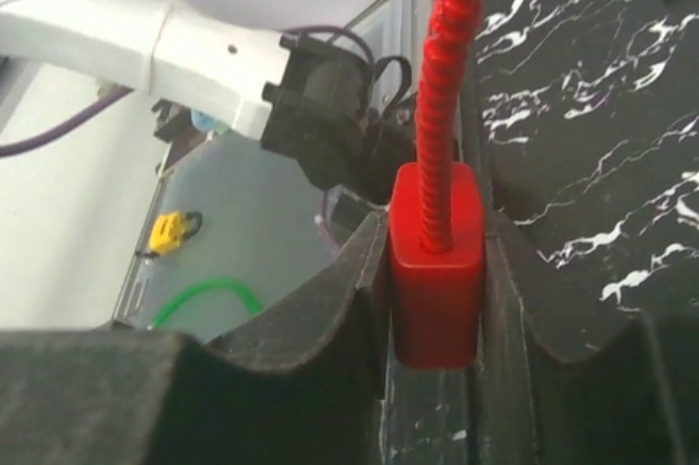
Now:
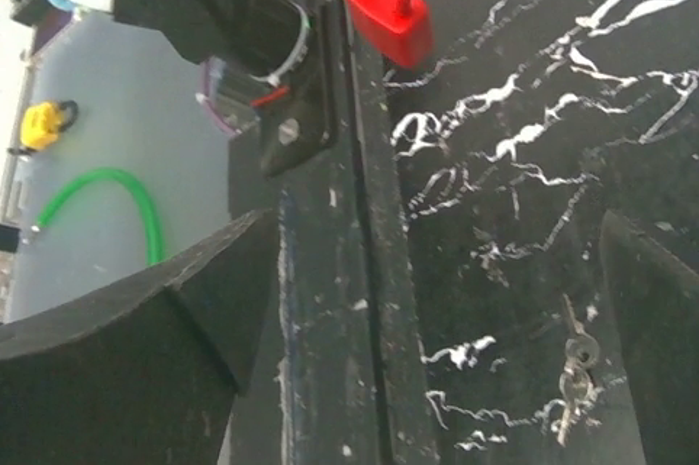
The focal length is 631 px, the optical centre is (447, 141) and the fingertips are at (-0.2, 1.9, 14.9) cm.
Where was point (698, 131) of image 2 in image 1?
out of view
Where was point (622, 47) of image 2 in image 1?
out of view
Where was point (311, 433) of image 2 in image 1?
out of view
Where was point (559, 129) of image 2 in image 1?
[664, 276]
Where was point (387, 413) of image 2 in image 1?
out of view
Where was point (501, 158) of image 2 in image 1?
[606, 300]
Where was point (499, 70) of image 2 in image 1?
[607, 216]
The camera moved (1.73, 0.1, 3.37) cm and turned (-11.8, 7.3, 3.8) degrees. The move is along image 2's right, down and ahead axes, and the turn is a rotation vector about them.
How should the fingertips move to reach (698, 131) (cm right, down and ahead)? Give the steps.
Same point in image 1: out of view, so can't triangulate
Depth ≈ 27.7 cm
Right of the camera = (x − centre x) × depth / focal length = (698 − 447) × 27.7 / 631 = 11.0 cm
Down from the camera = (y − centre y) × depth / focal length = (131 − 141) × 27.7 / 631 = -0.4 cm
Offset = (right, down, depth) − fingertips = (11.0, -0.4, 27.7) − (-0.2, 1.9, 14.9) = (11.2, -2.3, 12.8) cm
Between the fingers? no
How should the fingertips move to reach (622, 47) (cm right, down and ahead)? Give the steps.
Same point in image 1: out of view, so can't triangulate
Depth ≈ 31.4 cm
Right of the camera = (x − centre x) × depth / focal length = (622 − 447) × 31.4 / 631 = 8.7 cm
Down from the camera = (y − centre y) × depth / focal length = (47 − 141) × 31.4 / 631 = -4.7 cm
Offset = (right, down, depth) − fingertips = (8.7, -4.7, 31.4) − (-0.2, 1.9, 14.9) = (8.9, -6.6, 16.5) cm
Between the fingers? no
